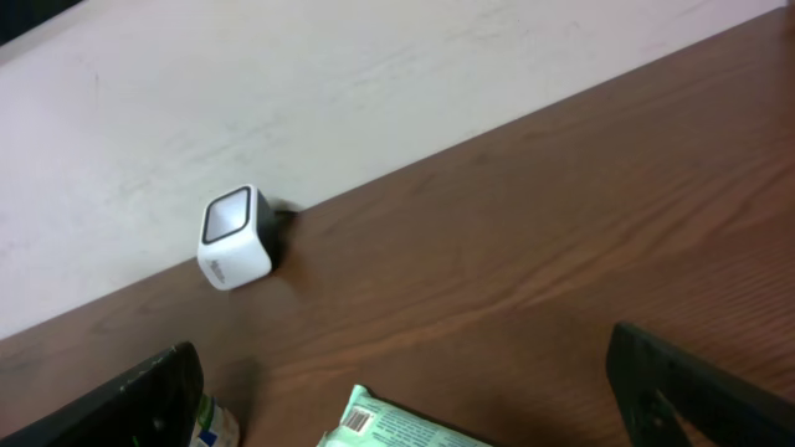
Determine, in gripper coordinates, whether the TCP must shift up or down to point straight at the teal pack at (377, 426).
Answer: down
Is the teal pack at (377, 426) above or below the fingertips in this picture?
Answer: below
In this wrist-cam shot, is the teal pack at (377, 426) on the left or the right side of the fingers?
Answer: left
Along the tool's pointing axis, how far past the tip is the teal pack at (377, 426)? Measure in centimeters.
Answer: 10.2 cm
